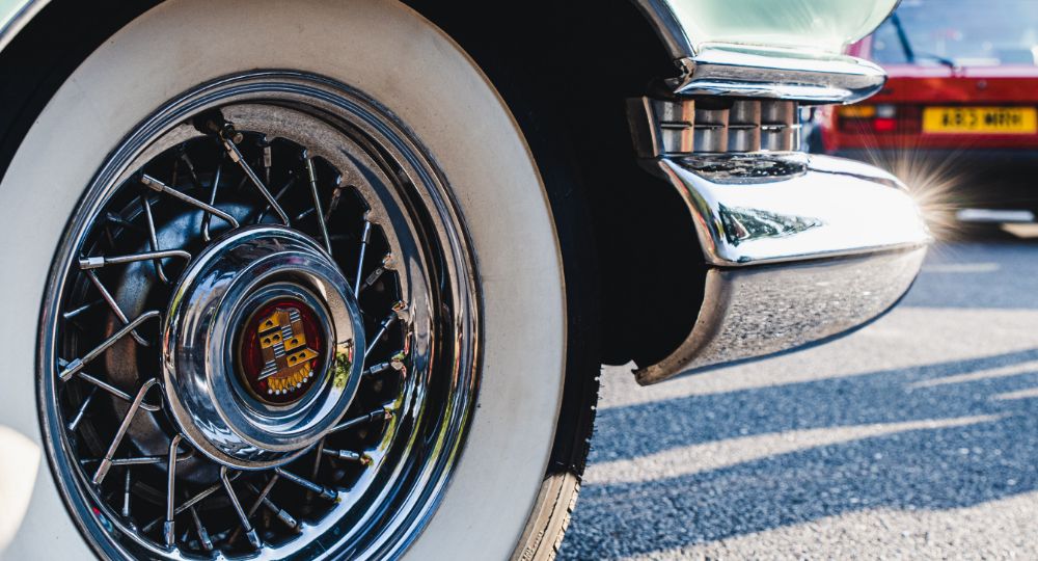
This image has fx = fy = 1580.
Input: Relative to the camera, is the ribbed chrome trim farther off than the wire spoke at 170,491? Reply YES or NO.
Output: YES
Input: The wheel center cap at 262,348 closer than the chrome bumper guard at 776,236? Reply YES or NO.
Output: YES
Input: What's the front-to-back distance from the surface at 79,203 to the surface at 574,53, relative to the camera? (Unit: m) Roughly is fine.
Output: 0.3
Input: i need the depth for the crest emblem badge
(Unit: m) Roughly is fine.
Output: 1.1
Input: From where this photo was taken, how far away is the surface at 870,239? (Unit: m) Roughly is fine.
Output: 1.4
